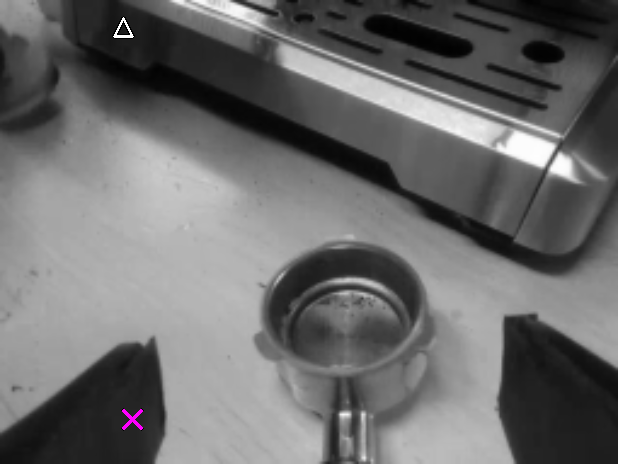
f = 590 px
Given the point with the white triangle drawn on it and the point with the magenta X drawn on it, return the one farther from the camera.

the point with the white triangle drawn on it

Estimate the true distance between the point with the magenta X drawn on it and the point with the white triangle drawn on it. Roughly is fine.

about 0.29m

